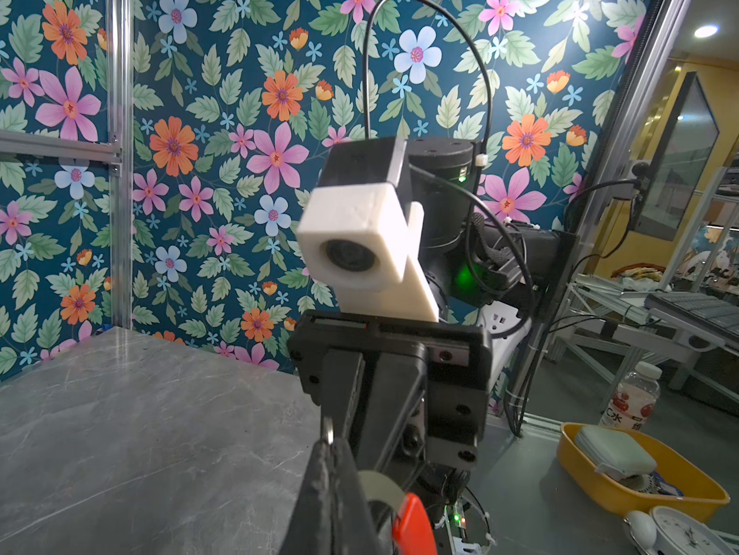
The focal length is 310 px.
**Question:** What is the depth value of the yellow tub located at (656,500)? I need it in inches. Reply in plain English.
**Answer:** From where the picture was taken, the yellow tub located at (656,500) is about 22.8 inches away.

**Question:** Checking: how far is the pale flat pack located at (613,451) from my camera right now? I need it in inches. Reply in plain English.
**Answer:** Relative to the camera, the pale flat pack located at (613,451) sits at a depth of 24.8 inches.

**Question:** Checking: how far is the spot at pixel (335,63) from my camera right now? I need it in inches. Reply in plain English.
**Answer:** The camera sees the spot at pixel (335,63) at a depth of 24.8 inches.

